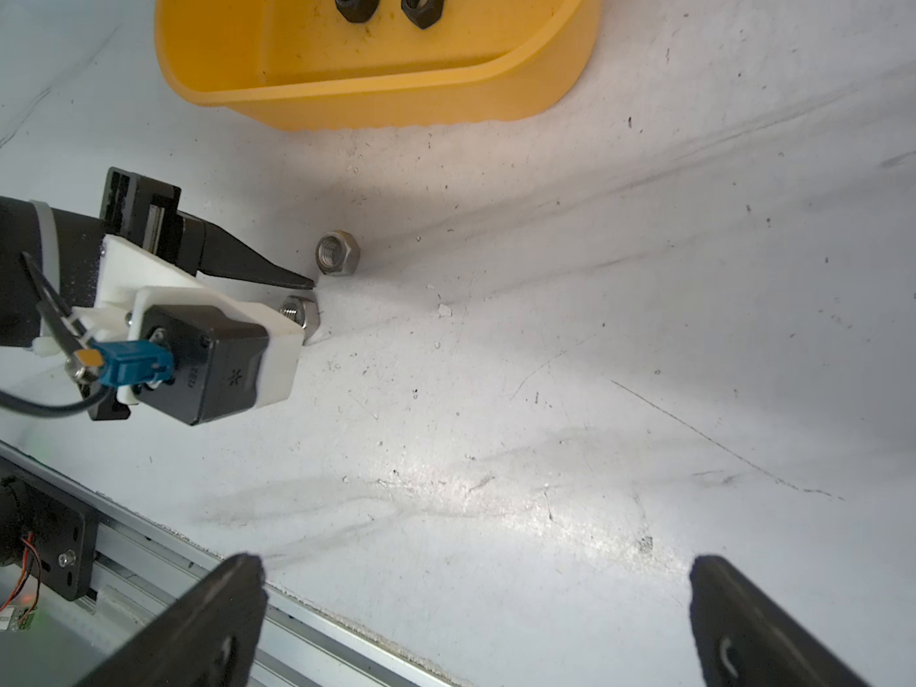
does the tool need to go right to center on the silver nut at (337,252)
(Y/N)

N

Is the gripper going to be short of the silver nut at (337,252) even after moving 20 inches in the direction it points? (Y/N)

N

